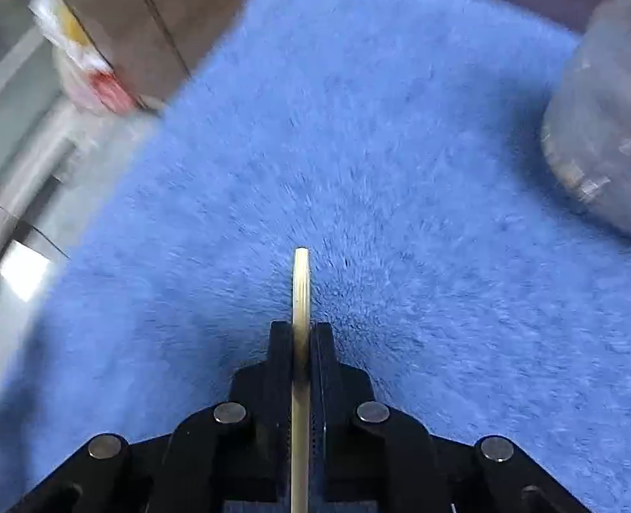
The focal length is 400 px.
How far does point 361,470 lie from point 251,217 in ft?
0.414

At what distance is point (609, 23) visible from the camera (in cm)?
10.1

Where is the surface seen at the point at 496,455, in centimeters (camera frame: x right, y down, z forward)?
(3.6, 4.0, 6.8)

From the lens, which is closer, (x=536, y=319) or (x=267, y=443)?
(x=267, y=443)

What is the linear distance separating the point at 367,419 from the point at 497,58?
0.661 feet

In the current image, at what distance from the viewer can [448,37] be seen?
197 mm

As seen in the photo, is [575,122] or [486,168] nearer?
[575,122]

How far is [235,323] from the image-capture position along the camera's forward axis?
0.161 metres

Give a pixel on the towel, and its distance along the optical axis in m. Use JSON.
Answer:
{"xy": [421, 191], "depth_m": 0.169}

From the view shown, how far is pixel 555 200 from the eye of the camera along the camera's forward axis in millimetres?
159

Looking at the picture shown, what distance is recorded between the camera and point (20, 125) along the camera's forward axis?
765 millimetres

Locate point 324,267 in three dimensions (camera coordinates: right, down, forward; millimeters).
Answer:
(4, 5, 164)

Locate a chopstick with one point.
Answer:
(301, 302)

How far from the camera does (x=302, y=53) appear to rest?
0.205m

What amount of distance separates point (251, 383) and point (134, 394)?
0.095 meters

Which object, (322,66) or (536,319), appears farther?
(322,66)

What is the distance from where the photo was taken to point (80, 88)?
2.265 ft

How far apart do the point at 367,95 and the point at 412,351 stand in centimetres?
12.5

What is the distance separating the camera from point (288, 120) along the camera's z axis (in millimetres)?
190
